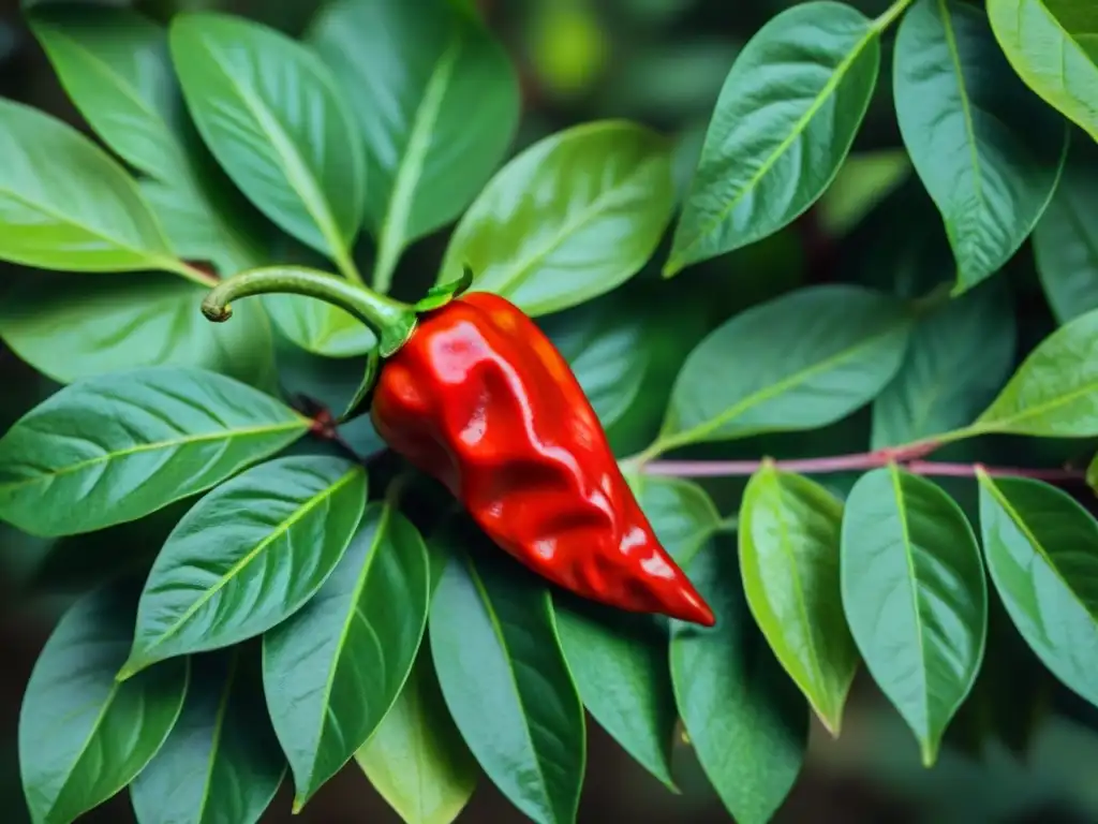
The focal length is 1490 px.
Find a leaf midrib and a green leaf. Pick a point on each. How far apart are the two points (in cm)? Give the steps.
Leaf midrib: at (346, 633), depth ~ 28.1 cm
Green leaf: at (347, 648), depth ~ 28.0 cm
Difference in the image plane ~ 0.3 cm
Depth difference = 28.1 - 28.0 = 0.1 cm
Total distance = sqrt(difference in the image plane**2 + depth difference**2) = sqrt(0.3**2 + 0.1**2) = 0.3 cm
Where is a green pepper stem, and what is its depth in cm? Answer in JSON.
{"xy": [318, 288], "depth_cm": 27.7}
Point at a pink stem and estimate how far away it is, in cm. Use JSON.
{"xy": [852, 464], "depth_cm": 31.6}
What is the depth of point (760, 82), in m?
0.285
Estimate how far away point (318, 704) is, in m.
0.274
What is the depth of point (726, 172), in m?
0.283
